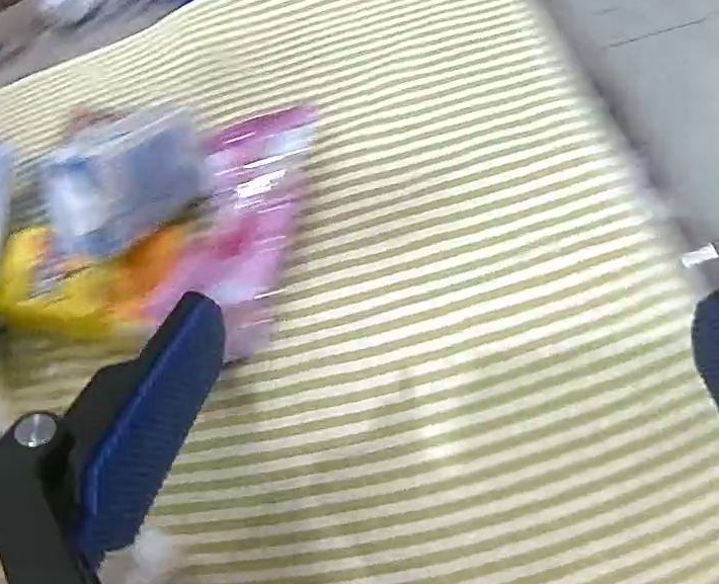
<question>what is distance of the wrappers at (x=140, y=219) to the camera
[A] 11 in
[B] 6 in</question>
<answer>A</answer>
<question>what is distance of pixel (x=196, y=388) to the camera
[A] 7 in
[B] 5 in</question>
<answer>B</answer>
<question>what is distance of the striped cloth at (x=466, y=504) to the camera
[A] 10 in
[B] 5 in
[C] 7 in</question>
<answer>A</answer>
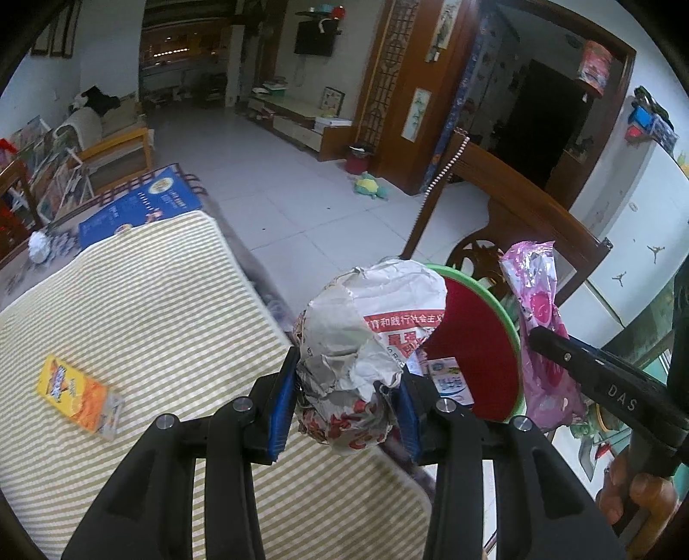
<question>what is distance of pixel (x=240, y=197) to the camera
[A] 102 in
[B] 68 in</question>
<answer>B</answer>
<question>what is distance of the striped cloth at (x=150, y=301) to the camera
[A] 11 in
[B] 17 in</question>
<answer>A</answer>
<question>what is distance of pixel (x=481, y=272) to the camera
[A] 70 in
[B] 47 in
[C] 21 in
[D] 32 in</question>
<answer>C</answer>
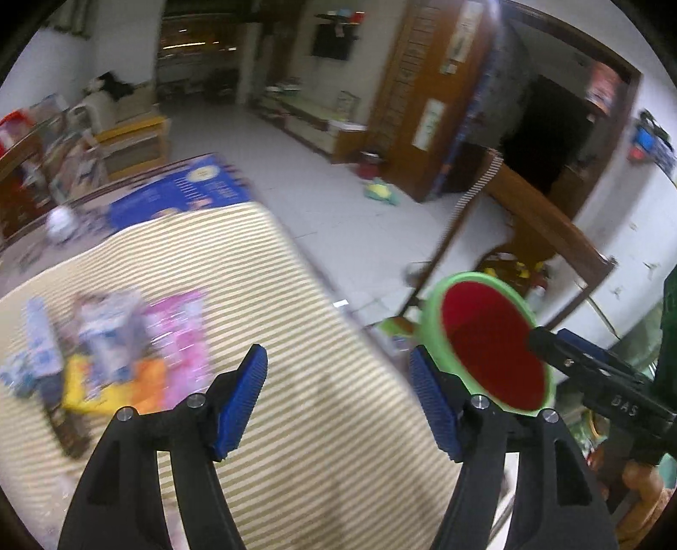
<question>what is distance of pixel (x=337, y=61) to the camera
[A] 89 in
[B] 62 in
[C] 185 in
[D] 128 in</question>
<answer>A</answer>
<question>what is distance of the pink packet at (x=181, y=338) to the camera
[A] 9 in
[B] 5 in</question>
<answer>A</answer>
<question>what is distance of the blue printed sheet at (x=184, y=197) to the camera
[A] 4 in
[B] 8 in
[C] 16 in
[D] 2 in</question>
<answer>C</answer>
